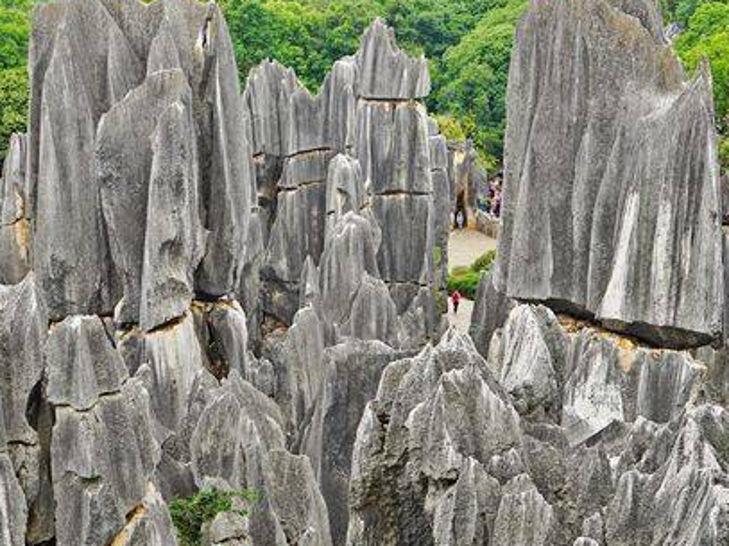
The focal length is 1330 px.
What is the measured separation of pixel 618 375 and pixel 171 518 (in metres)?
5.42

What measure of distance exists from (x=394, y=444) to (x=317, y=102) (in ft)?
72.3

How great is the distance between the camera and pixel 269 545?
14738 mm

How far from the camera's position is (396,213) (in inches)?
1249

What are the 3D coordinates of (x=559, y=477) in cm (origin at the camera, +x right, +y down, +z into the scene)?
(168, 176, 1139)

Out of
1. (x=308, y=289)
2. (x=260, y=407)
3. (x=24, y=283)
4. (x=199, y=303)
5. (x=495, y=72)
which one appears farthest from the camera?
(x=495, y=72)

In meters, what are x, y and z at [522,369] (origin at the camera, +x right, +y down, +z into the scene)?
(1.78, 1.09, 14.99)

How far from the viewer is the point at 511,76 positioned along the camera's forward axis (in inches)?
693

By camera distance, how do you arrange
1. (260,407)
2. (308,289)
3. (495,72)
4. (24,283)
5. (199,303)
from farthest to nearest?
(495,72) → (308,289) → (199,303) → (260,407) → (24,283)

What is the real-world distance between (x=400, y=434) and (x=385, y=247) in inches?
772

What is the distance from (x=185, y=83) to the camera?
2027cm

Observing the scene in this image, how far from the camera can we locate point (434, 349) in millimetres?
12406

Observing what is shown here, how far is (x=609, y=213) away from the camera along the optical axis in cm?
1634

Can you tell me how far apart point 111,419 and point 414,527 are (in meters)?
4.47

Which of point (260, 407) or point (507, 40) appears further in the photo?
point (507, 40)

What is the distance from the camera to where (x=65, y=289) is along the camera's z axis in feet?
65.2

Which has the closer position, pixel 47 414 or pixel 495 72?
pixel 47 414

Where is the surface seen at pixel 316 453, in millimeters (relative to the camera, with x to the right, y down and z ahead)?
(-640, 2396, 17569)

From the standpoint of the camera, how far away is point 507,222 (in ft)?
57.8

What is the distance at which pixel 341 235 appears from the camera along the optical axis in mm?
26899

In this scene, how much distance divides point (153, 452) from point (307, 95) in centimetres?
1879

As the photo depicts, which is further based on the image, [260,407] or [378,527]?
[260,407]

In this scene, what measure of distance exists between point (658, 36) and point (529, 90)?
1.78m
